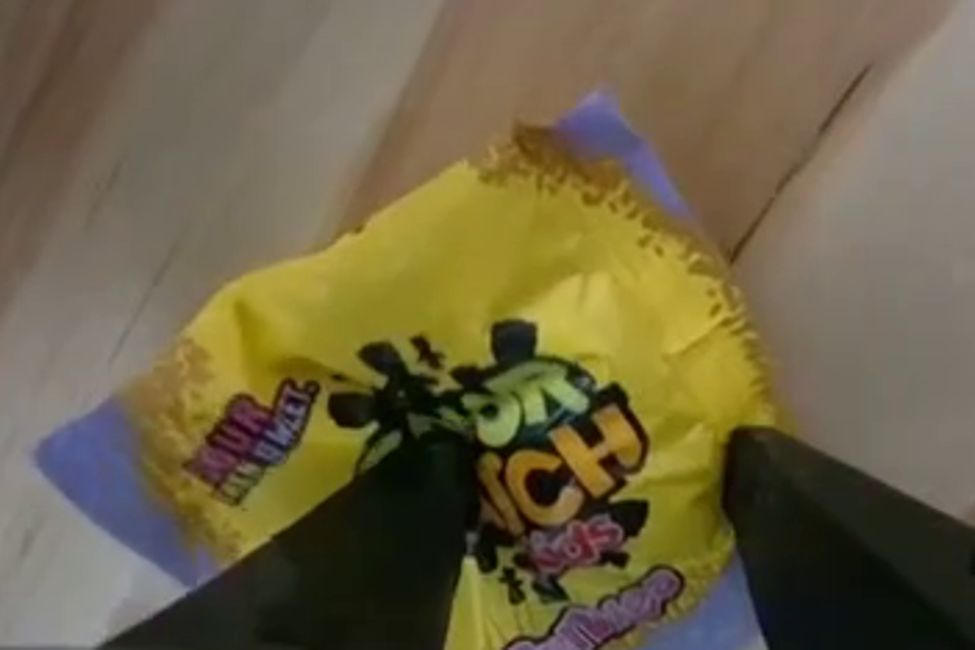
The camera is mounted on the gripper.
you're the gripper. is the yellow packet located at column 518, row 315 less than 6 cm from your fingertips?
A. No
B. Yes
B

